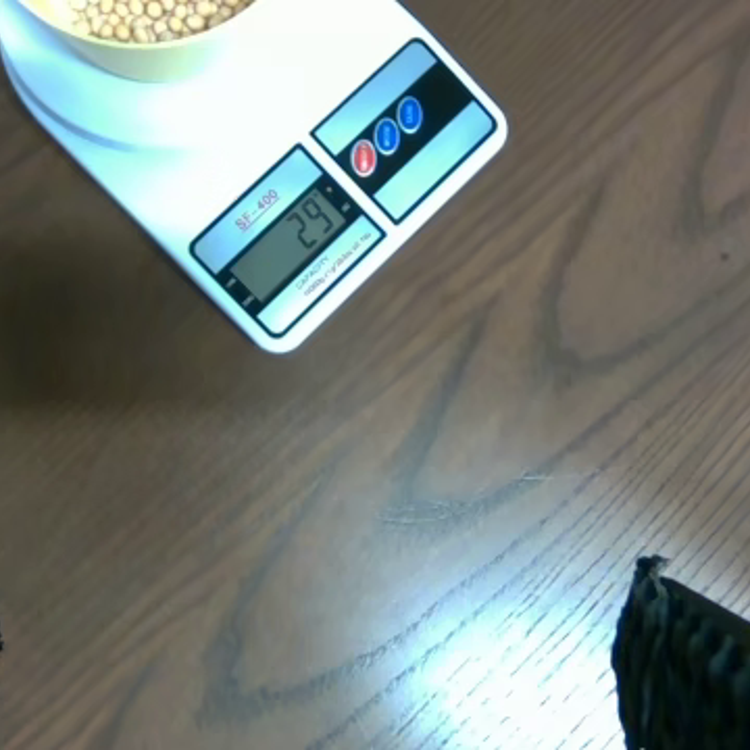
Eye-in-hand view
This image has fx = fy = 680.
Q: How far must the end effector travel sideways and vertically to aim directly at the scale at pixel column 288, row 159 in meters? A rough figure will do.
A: Move 0.01 meters to the left and 0.03 meters up.
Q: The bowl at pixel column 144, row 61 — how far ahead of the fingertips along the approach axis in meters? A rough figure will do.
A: Estimated 0.20 meters.
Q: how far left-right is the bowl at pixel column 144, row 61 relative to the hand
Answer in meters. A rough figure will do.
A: 0.06 meters to the left, approximately.
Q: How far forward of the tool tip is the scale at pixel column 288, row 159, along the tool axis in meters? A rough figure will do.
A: Estimated 0.23 meters.
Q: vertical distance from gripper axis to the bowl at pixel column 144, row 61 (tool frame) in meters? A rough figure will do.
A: Offset is 0.07 meters up.
